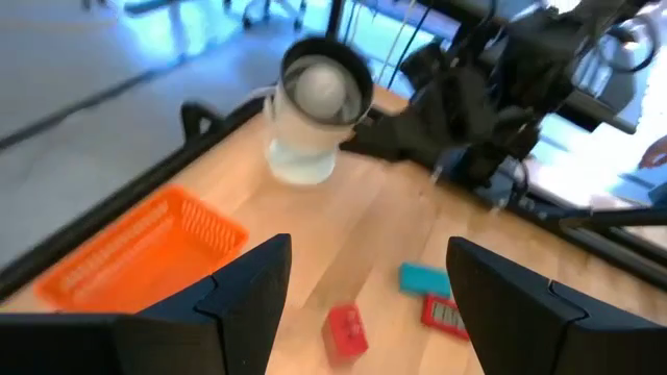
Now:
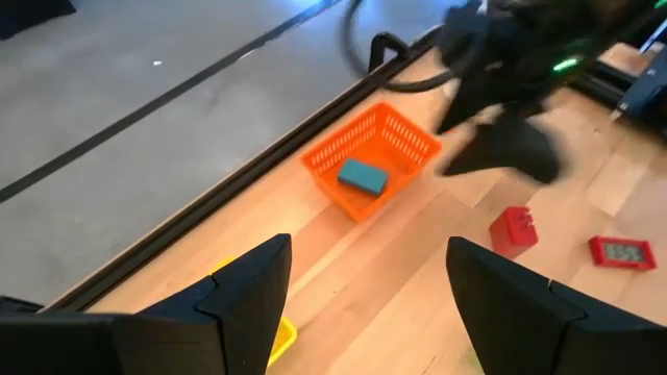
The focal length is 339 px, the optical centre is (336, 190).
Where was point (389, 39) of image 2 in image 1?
[200, 108]
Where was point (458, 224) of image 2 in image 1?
[282, 333]
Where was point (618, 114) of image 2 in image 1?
[437, 176]
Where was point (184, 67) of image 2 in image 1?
out of view
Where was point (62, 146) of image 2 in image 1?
out of view
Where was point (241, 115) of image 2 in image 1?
[63, 188]
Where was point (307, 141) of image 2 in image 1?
[74, 245]
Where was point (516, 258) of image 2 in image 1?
[354, 365]
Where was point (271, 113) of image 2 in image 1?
[106, 183]
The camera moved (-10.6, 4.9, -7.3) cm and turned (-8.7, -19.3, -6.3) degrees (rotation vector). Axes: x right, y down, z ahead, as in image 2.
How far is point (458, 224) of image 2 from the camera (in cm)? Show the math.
In image 1: (282, 333)
Lens distortion: small
Corrected for the turn = (282, 333) rotated by (8.7, 19.3, 6.3) degrees = (385, 275)
Shift in x = 385 - 458 = -73 px
Pixels from centre = 385 - 336 = 49 px
Depth = (focal length * move right - pixels from centre * move ahead) / shift = (339 * (-10.6) - 49 * (-7.3)) / (-73) = (-3593.4 - (-357.7)) / (-73) = -3235.7 / (-73) = 44.3 cm
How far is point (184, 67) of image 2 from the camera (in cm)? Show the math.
In image 1: out of view, so can't triangulate
Depth by eye ≈ 187.8 cm
